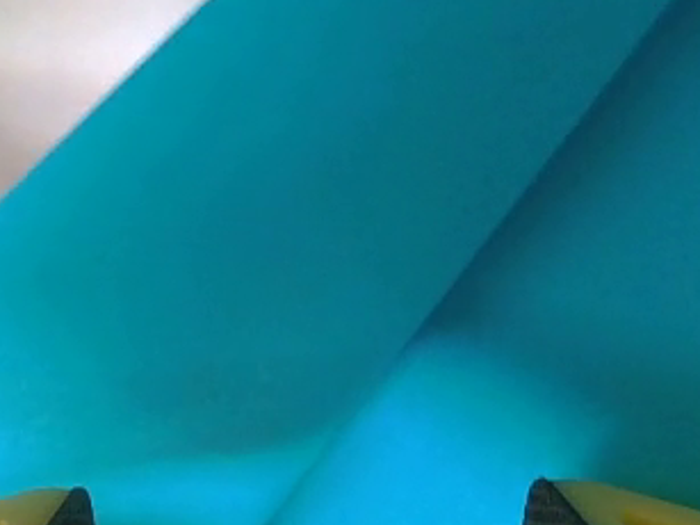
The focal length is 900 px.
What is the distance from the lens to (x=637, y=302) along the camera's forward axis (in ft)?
0.301

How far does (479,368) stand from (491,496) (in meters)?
0.016

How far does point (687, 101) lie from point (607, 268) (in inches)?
0.72

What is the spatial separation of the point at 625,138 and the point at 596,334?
0.067ft

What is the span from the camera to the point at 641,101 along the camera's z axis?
3.42 inches

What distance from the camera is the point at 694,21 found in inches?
3.24

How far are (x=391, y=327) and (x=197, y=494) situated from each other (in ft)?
0.123

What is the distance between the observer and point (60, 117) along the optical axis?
0.156 metres

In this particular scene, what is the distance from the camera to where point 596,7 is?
78mm

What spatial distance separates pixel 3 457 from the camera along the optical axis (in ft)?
0.372

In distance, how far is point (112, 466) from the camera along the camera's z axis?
0.113 metres

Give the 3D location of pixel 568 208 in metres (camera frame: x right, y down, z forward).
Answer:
(0.022, -0.006, 0.094)

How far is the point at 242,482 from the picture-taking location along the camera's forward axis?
11.6 cm

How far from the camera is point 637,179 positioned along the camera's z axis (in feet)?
0.292

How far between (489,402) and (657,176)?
0.032m

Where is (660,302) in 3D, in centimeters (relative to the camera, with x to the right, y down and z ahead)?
(3.0, 0.4, 9.1)

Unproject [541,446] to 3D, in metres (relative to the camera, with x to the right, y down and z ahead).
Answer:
(0.021, 0.020, 0.102)

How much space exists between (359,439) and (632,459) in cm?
3.6
